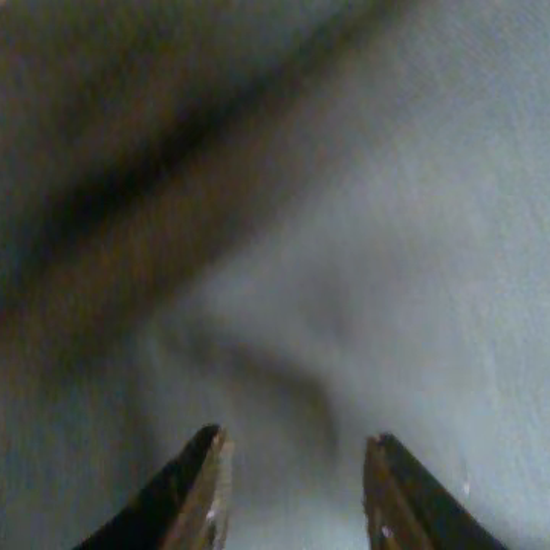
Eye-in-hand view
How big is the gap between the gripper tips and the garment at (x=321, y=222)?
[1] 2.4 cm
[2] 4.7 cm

2

